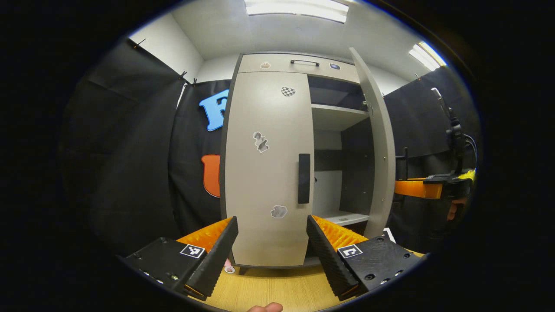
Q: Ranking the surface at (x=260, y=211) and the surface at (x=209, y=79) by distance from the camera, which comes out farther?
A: the surface at (x=209, y=79)
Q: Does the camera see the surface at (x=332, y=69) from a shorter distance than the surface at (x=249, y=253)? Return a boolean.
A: false
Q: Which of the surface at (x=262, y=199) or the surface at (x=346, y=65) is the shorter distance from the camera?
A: the surface at (x=262, y=199)
